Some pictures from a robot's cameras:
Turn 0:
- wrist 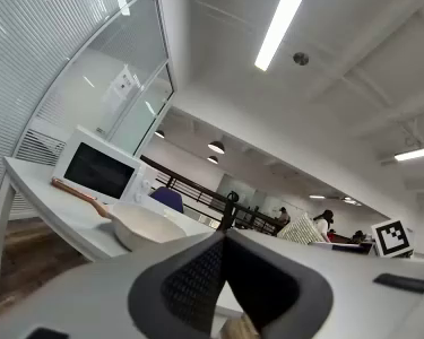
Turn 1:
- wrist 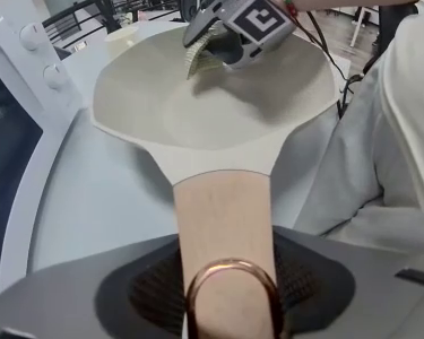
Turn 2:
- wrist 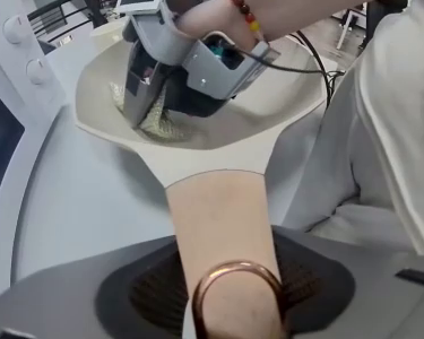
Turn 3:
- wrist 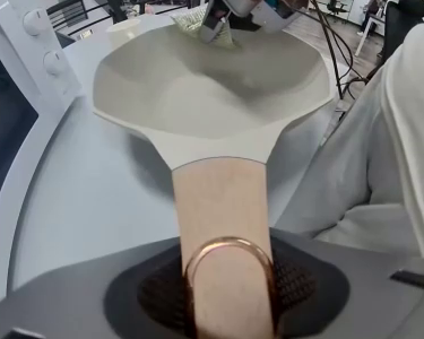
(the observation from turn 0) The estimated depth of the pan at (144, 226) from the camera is 72 centimetres.
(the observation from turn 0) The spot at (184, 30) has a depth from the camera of 192 centimetres.
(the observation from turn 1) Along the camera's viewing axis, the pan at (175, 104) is 27 centimetres out.
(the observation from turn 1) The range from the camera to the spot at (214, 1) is 15 centimetres.
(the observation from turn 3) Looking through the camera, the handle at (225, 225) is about 9 centimetres away.
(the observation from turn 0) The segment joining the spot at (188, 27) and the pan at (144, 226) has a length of 256 centimetres.
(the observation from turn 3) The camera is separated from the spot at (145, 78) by 25 centimetres.
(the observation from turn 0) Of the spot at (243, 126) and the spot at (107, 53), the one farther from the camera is the spot at (243, 126).
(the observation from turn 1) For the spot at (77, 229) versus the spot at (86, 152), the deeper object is the spot at (86, 152).
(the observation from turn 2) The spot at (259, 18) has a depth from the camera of 10 centimetres.
